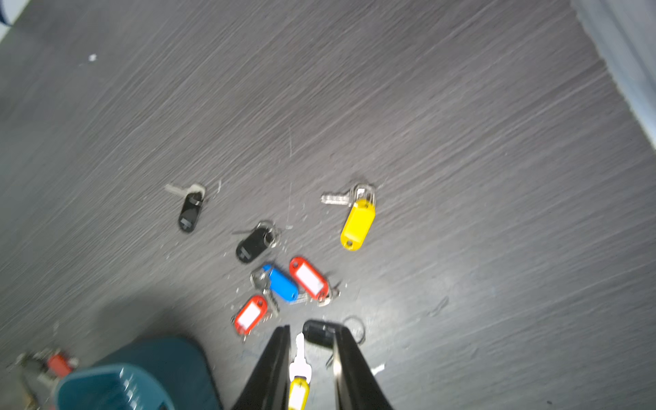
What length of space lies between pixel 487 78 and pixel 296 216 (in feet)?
0.674

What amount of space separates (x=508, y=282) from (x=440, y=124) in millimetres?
145

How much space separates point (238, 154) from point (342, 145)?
4.50 inches

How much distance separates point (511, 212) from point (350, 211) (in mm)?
139

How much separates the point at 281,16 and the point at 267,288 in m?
0.263

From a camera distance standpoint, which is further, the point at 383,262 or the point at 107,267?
the point at 107,267

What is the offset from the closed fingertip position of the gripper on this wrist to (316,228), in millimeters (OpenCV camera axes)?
(-2, -29, 145)

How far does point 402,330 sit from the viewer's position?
0.231 metres

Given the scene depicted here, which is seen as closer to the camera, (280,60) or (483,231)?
(483,231)

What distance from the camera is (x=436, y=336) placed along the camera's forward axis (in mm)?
224

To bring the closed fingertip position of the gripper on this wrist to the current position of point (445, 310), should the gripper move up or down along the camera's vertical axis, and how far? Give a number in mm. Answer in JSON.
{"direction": "down", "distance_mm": 43}

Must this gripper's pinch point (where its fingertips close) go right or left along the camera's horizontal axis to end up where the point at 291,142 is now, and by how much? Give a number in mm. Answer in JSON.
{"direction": "left", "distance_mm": 28}

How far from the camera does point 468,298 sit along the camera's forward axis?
214 millimetres

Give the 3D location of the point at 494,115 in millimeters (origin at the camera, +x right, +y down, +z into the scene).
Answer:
(150, -71, 195)

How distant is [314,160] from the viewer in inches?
9.17

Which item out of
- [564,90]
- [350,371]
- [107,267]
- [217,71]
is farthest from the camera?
[107,267]

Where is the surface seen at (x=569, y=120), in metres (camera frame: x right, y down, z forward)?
(0.202, -0.064, 0.184)

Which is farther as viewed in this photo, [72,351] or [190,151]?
[72,351]

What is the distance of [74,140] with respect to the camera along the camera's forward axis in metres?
0.304

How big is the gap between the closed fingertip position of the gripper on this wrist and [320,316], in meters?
0.166

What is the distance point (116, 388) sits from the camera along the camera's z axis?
29.7 centimetres

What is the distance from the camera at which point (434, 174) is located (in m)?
0.210

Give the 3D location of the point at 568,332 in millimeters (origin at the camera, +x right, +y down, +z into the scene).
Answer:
(217, 102, 199)

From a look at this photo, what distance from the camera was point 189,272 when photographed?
0.283 m

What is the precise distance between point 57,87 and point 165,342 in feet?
1.113

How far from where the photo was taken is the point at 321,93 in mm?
225

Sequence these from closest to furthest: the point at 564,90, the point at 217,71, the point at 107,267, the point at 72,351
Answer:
the point at 564,90
the point at 217,71
the point at 107,267
the point at 72,351
